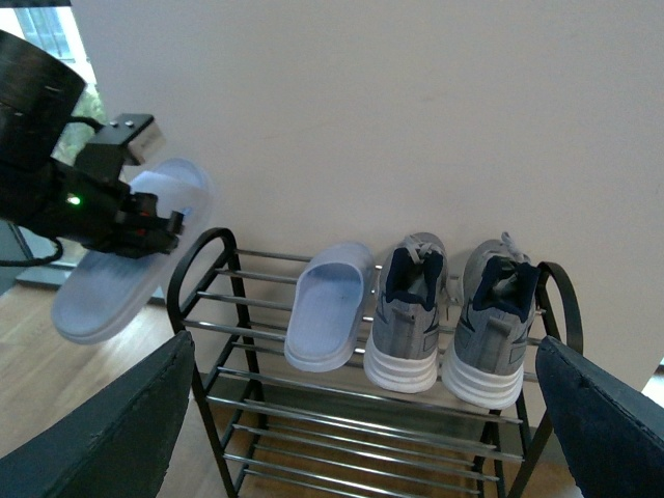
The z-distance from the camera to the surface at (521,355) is 17 in.
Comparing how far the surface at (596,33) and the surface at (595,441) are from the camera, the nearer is the surface at (595,441).
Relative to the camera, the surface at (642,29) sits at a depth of 17 in.
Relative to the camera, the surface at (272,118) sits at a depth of 22 in.
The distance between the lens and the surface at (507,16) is 18 in.
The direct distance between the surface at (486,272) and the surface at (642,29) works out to 12 in.
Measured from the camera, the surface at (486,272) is 17 in away.
